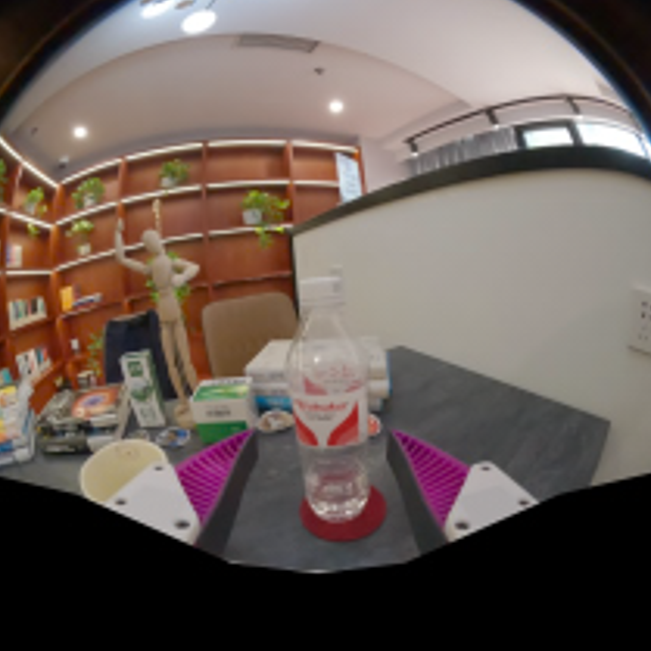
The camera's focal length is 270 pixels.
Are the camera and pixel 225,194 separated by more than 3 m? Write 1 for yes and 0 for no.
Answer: 0
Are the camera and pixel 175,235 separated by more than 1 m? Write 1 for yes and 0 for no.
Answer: 1
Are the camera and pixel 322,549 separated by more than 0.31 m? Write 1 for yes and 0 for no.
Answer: 0
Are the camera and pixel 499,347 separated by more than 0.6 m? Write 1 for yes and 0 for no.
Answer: 0
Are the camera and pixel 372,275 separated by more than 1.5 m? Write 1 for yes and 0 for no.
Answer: 0
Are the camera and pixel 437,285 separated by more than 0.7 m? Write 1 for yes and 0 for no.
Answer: 0
